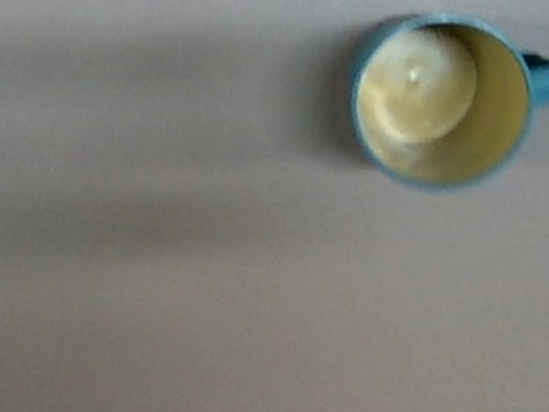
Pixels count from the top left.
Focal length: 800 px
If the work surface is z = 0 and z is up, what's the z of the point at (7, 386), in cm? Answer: The point at (7, 386) is 0.0 cm above the work surface.
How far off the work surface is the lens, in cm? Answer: The lens's height over the work surface is 45.7 cm.
